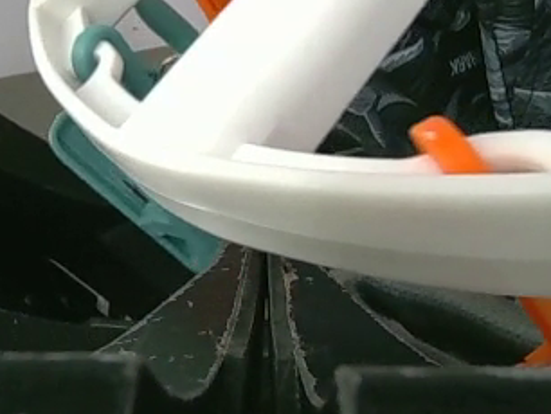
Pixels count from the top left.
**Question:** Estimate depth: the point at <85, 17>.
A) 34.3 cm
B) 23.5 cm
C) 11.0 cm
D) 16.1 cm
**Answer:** D)

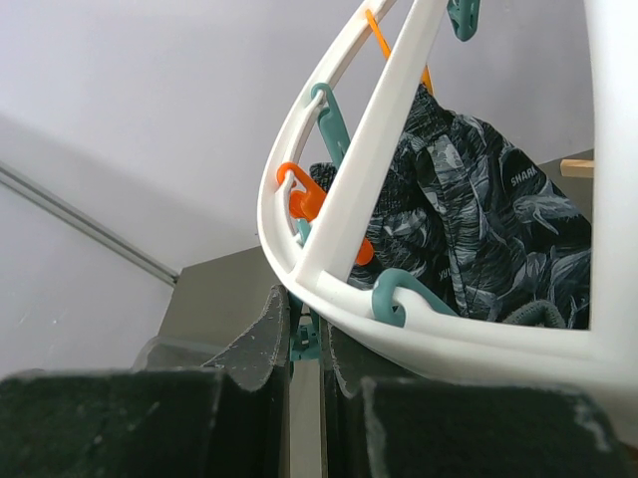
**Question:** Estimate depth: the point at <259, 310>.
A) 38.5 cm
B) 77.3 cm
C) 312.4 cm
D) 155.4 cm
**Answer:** B)

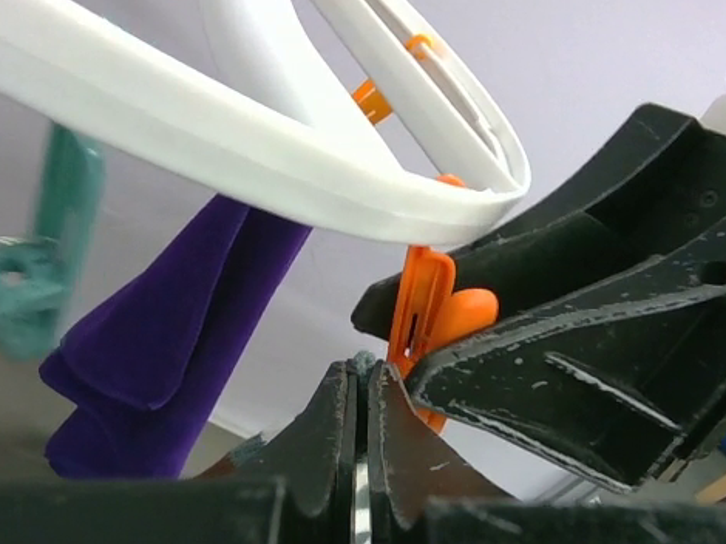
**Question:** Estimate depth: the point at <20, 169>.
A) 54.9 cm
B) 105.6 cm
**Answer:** A)

